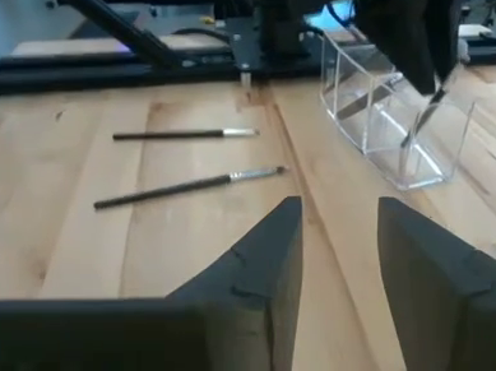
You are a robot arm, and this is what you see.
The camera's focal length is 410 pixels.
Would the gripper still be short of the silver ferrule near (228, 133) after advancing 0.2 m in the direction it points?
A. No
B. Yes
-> B
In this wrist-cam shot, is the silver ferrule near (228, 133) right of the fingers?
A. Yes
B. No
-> B
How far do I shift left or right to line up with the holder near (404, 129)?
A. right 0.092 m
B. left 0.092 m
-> A
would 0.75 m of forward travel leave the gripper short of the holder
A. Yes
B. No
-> B
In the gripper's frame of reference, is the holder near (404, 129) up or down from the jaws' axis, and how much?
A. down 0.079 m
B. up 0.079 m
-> A
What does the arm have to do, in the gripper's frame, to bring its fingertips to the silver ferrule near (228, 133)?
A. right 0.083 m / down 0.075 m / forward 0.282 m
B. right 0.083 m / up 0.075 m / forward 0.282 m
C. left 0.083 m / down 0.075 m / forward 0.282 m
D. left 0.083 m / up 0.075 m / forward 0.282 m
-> C
